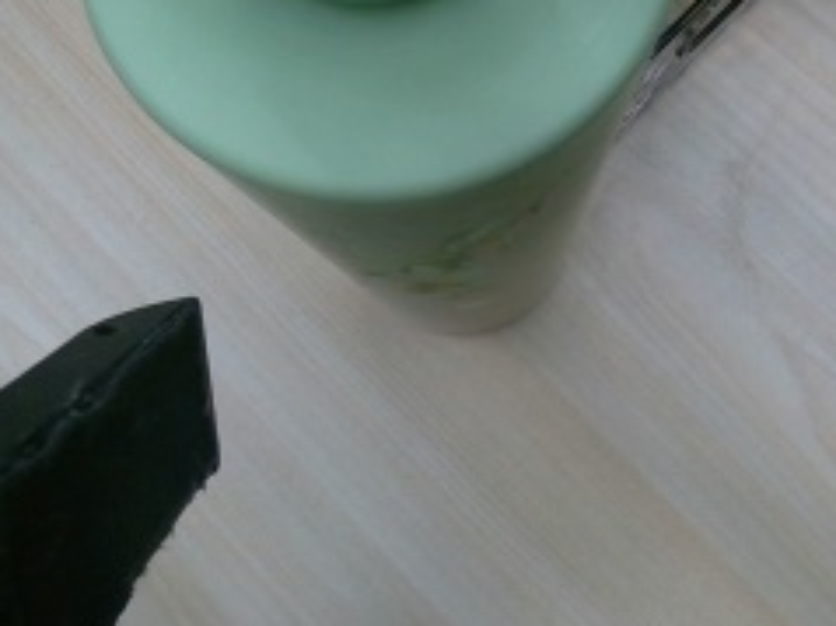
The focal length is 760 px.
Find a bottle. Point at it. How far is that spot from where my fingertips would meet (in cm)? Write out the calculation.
Where the fingertips would meet: pixel (573, 319), depth ≈ 11.2 cm
Bottle: pixel (383, 68), depth ≈ 9.1 cm
Forward = object depth − fingertip depth = 9.1 − 11.2 = -2.1 cm
Right of the fingertips ≈ -2.4 cm
Down from the fingertips ≈ -3.1 cm
Distance = √(forward² + right² + down²) = √((-2.1)² + (-2.4)² + (-3.1)²) = 4.4 cm
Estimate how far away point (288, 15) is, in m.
0.090
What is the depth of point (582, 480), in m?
0.260
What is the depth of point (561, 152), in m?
0.097
